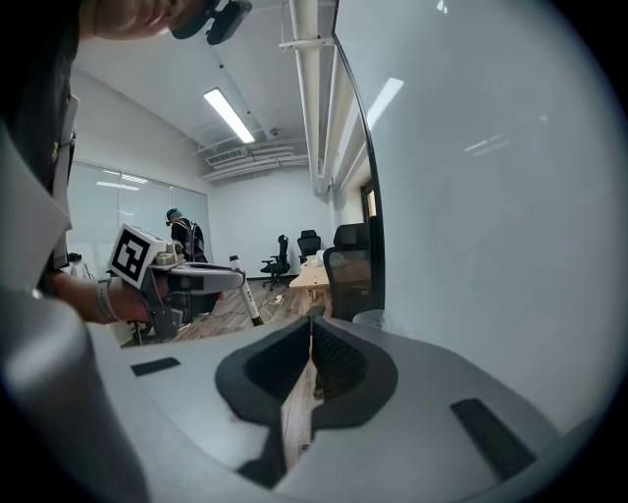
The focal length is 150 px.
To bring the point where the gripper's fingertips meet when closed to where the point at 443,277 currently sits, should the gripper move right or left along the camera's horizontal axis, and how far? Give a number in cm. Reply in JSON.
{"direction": "right", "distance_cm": 13.6}

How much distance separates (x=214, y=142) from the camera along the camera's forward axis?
2.41 metres

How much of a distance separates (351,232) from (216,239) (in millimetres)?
3651

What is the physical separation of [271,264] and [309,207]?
150.1 cm

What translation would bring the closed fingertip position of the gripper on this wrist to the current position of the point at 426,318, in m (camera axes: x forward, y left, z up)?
(0.035, -0.141, -0.035)

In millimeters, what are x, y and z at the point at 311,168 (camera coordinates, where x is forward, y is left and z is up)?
(1936, 36, 1072)

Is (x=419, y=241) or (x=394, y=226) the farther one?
(x=394, y=226)

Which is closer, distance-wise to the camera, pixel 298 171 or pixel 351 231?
pixel 351 231

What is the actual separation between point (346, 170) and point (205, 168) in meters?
3.58

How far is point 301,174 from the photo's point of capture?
127.29 inches

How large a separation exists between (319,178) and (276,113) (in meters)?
1.37

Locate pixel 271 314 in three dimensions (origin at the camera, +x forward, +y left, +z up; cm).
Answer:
(200.3, 62.3, -101.3)

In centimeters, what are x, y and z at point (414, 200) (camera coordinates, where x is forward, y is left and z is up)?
(15.3, -11.9, 5.3)

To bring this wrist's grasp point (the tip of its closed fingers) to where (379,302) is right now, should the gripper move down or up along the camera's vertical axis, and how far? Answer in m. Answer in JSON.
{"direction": "down", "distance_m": 0.059}

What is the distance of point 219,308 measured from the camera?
7.415ft

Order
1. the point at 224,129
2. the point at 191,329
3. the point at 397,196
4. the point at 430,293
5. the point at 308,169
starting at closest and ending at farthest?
the point at 430,293 → the point at 397,196 → the point at 191,329 → the point at 224,129 → the point at 308,169

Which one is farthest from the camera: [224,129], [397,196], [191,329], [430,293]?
[224,129]

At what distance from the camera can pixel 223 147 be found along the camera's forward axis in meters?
2.62

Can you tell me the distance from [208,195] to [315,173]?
3050mm

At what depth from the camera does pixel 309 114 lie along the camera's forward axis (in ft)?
2.94

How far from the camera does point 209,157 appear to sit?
8.693 ft

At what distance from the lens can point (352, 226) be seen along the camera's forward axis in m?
0.96

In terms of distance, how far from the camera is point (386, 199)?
222 mm

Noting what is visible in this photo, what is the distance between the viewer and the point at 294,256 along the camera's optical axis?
3.31 metres

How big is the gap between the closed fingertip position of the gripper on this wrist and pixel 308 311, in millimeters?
711

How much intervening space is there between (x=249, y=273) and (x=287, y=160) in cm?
274.3

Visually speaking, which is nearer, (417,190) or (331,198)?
(417,190)
